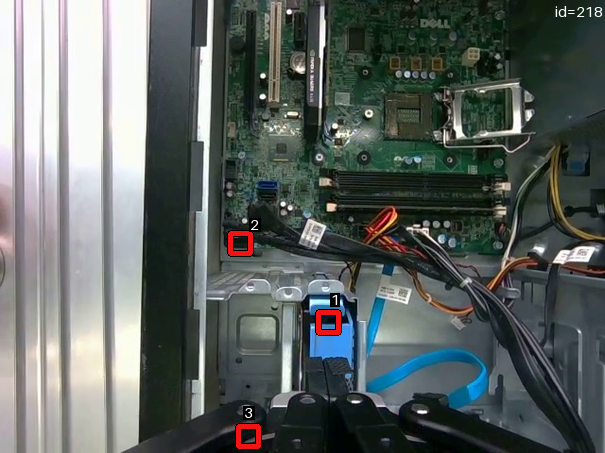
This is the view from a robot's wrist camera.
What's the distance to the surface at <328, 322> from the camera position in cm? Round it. It's 18 centimeters away.
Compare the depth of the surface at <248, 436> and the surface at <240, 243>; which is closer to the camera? Going with the surface at <248, 436>.
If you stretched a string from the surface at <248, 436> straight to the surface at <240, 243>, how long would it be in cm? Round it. Somewhere around 22 centimeters.
